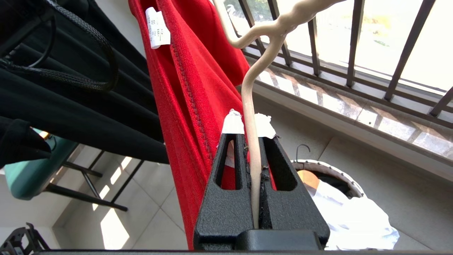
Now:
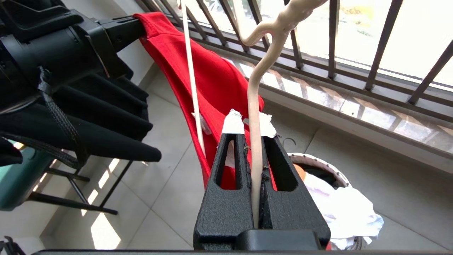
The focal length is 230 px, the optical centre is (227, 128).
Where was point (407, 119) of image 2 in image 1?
[428, 132]
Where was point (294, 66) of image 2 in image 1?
[312, 73]
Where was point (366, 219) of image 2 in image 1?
[381, 231]
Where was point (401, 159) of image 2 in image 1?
[419, 173]
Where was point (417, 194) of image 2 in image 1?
[436, 210]
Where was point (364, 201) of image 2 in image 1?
[378, 212]
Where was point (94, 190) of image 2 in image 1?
[106, 186]
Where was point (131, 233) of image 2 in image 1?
[140, 230]
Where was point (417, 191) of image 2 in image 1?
[435, 206]
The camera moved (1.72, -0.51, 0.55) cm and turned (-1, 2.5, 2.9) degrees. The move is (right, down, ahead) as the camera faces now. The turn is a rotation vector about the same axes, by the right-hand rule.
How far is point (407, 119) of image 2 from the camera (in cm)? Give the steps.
Match in image 1: (428, 132)
Lens distortion: small
With the camera's turn undone = (428, 132) rotated by (1, -2.5, -2.9) degrees = (411, 118)
Disparity in x = 411 − 407 = 4 px, too small to triangulate
Depth by eye ≈ 75.6 cm
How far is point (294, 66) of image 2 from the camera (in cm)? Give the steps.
Match in image 1: (312, 73)
Lens distortion: small
With the camera's turn undone = (312, 73) rotated by (1, -2.5, -2.9) degrees = (298, 66)
Disparity in x = 298 − 294 = 4 px, too small to triangulate
Depth by eye ≈ 95.3 cm
